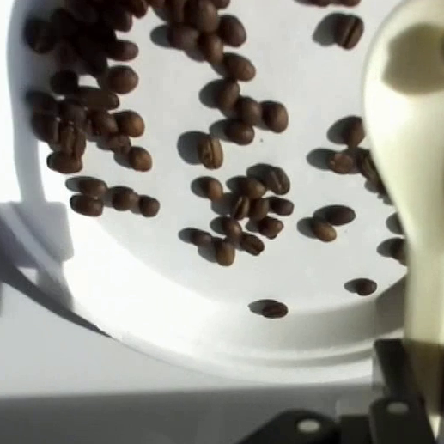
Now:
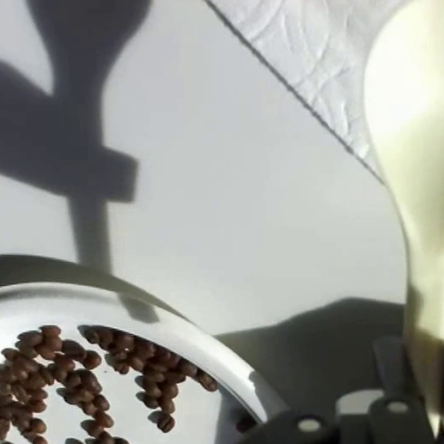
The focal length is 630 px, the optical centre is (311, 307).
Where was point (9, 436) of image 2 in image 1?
[87, 163]
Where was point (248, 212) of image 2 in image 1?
out of view
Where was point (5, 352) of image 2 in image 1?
out of view
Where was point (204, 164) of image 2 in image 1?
out of view
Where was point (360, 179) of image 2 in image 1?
out of view
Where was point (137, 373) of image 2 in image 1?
out of view
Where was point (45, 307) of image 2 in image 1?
out of view
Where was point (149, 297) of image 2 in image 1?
out of view
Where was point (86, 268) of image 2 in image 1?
out of view
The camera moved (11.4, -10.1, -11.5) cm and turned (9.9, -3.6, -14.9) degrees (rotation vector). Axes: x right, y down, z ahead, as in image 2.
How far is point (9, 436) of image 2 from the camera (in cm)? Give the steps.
Same point in image 1: (87, 163)
Lens distortion: small
With the camera's turn undone = (87, 163) rotated by (-9.9, 3.6, 14.9) degrees = (165, 230)
Parallax in y = 230 - 436 = -206 px
Pixels from centre = 230 - 307 = -77 px
Depth = (focal length * move down - pixels from centre * move ahead) / parallax = (630 * (-10.1) - (-77) * (-11.5)) / (-206) = (-6363 - 885.5) / (-206) = -7248.5 / (-206) = 35.2 cm
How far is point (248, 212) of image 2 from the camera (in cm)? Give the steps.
Same point in image 1: out of view, so can't triangulate
Depth ~ 25.1 cm
